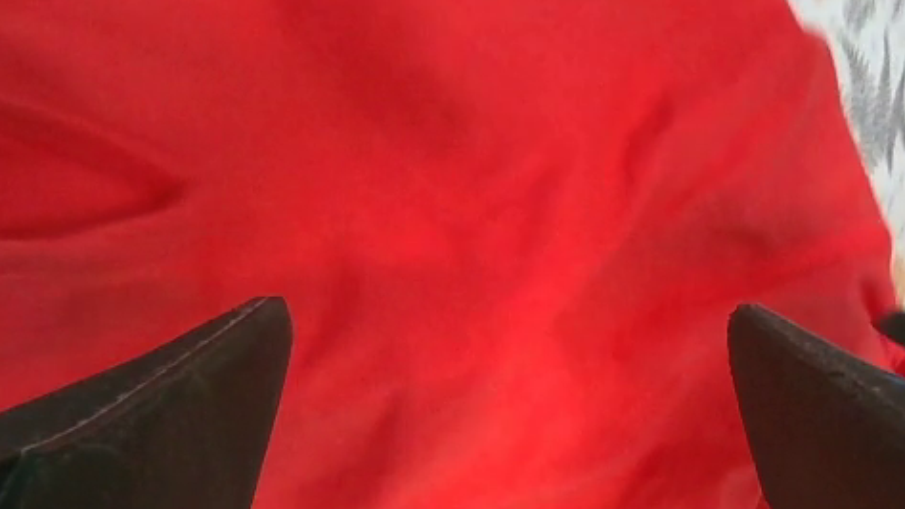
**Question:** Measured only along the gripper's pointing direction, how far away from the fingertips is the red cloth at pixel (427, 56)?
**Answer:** approx. 9.2 cm

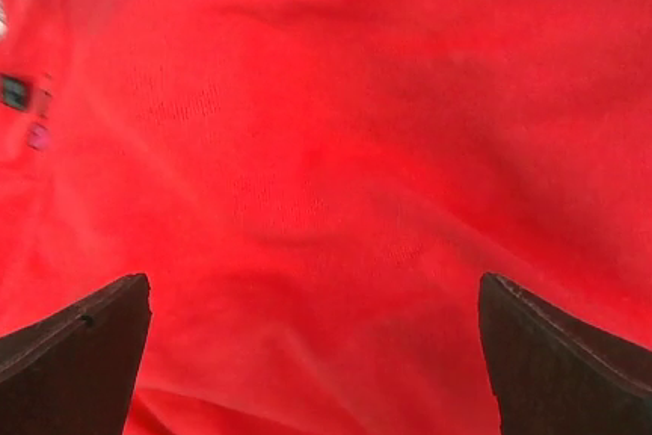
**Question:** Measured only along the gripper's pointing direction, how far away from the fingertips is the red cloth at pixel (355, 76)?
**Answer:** approx. 10.3 cm

